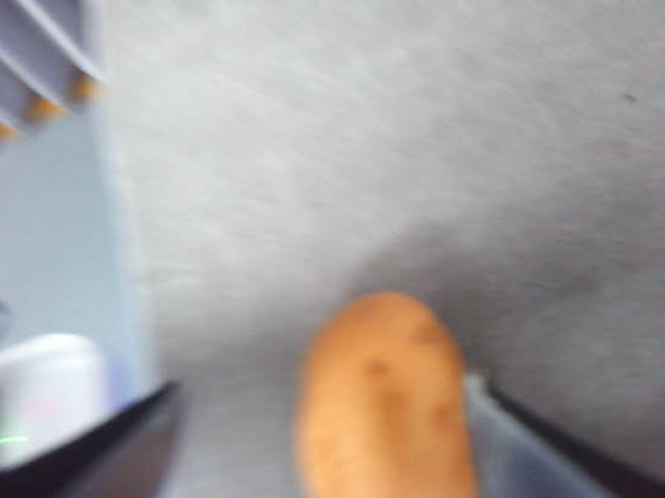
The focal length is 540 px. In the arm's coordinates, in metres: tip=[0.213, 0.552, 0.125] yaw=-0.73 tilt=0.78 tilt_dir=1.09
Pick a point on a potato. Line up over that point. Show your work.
Potato: at (386, 427)
Spot straight below the gripper: (358, 414)
Offset right in the image ≈ 0.008 m
Offset up in the image ≈ -0.004 m
Image right, in the arm's axes = (cos(yaw), sin(yaw)) = (cos(-0.73), sin(-0.73)) = (0.745, -0.667)
Image up, in the arm's axes = (-sin(yaw), cos(yaw)) = (0.667, 0.745)
Move = offset right × image right + offset up × image up = 0.008 × (0.745, -0.667) + (-0.004) × (0.667, 0.745) = (0.003, -0.008) m
New position = tip + move = (0.213, 0.552) + (0.003, -0.008) = (0.216, 0.544) m
Length of the move = √(0.003² + (-0.008)²) = 0.009 m
Already lined up (within 0.02 m)? 0.009 < 0.02, so yes
